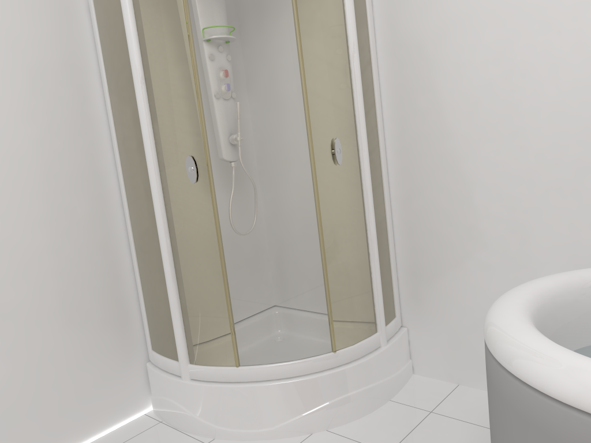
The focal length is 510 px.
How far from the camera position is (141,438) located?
221cm

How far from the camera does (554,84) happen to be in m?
1.85

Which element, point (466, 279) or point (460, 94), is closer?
point (460, 94)

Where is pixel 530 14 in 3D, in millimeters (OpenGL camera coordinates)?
(851, 752, -1856)

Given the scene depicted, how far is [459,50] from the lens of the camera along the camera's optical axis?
2.05 m

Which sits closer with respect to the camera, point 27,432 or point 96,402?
point 27,432

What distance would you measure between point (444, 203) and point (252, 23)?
55.8 inches

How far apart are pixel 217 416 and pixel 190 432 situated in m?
0.18

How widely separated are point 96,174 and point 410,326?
1.60 metres

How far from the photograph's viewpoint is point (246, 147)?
286 centimetres

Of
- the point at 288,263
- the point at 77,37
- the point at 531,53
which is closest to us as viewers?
the point at 531,53

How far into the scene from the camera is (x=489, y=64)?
1.98 m

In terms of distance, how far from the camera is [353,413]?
2.14 m

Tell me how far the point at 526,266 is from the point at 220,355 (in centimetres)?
128

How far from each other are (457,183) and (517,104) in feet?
1.30

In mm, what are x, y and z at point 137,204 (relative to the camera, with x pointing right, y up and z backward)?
(-681, 73, -2199)

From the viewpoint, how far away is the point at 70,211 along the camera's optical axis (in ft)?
7.09

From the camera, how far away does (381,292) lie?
225 centimetres

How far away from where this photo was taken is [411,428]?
2.04 metres

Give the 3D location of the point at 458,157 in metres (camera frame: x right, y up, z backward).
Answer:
(0.68, 0.27, -2.14)

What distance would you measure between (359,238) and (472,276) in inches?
20.3

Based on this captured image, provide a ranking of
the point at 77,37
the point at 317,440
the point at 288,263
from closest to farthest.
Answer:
the point at 317,440 < the point at 77,37 < the point at 288,263

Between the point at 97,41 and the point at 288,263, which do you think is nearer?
the point at 97,41
